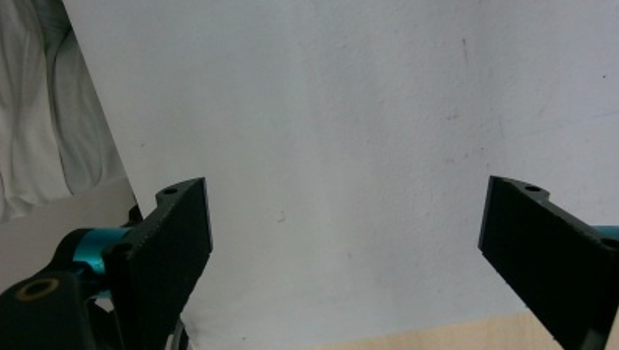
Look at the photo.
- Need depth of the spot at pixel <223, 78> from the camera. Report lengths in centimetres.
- 22 centimetres
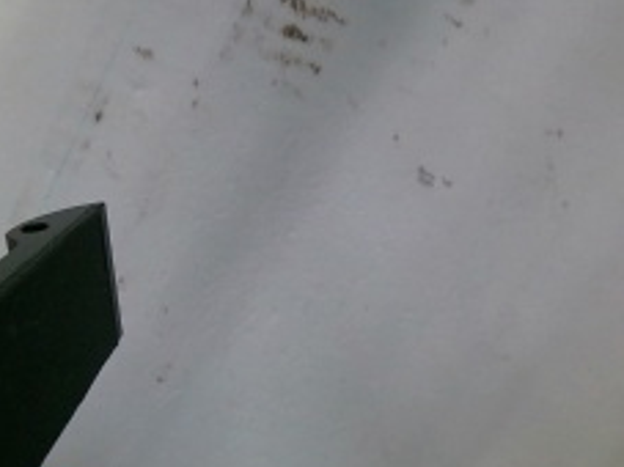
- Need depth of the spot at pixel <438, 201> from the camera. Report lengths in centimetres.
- 26 centimetres
